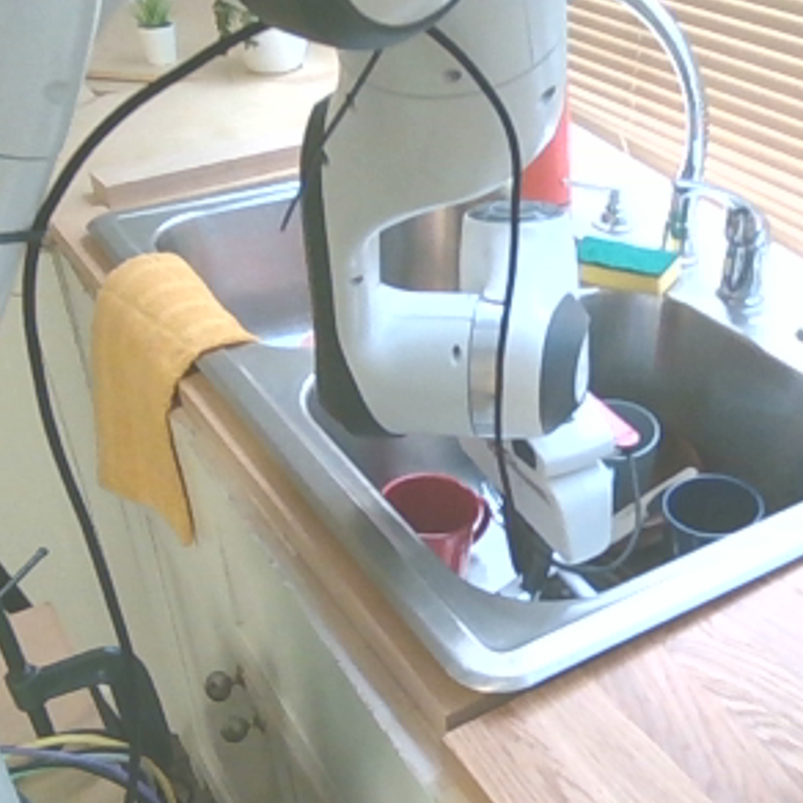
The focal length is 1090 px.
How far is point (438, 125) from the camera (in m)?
0.541
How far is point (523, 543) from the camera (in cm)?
91.3
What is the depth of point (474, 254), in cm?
72.1
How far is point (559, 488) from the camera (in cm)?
79.0
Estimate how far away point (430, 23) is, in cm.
50.8
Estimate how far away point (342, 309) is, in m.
0.713
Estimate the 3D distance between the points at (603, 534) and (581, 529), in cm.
2.3
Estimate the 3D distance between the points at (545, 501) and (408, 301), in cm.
20.0
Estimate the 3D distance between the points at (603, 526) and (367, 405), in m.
0.204
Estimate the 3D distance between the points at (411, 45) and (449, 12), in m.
0.028
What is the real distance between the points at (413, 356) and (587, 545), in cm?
21.2
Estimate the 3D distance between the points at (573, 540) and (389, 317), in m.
0.219
